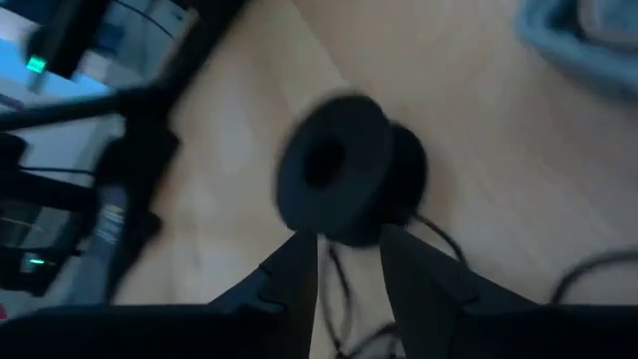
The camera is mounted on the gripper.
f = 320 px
need the TCP aimed at the puck located at (344, 173), camera frame up or down?
up

How far should the hand move laterally to line up with the puck located at (344, 173)? I need it in cm. Just the number. Count right as positive.
-0.1

how much further forward from the fingertips to the puck located at (344, 173)
I need it in cm. Just the number.
3.0

